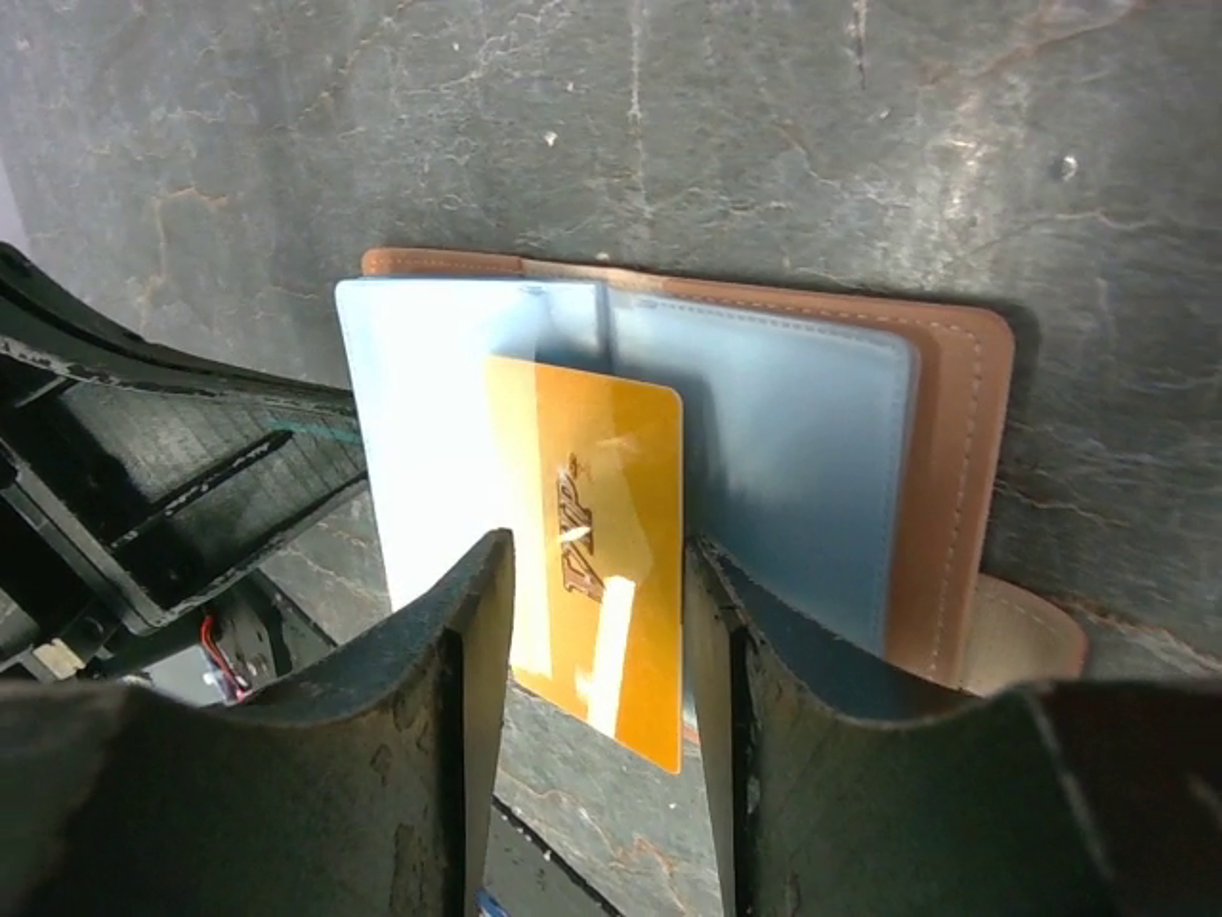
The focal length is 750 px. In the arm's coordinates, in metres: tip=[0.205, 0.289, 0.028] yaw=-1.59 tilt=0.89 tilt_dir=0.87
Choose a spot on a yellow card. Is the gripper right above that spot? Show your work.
Yellow card: pixel (583, 480)
Where the gripper would land: (616, 539)
Error right in the picture ≈ -0.009 m
Error up in the picture ≈ 0.011 m
Picture right, in the arm's axes = (cos(yaw), sin(yaw)) = (cos(-1.59), sin(-1.59)) = (-0.019, -1.000)
Picture up, in the arm's axes = (-sin(yaw), cos(yaw)) = (1.000, -0.019)
Move = error right * picture right + error up * picture up = -0.009 * (-0.019, -1.000) + 0.011 * (1.000, -0.019) = (0.011, 0.009) m
New position = tip + move = (0.205, 0.289) + (0.011, 0.009) = (0.216, 0.298) m
Length of the move = sqrt(0.011^2 + 0.009^2) = 0.014 m
Lined up (within 0.02 m)? 0.014 < 0.02, so yes
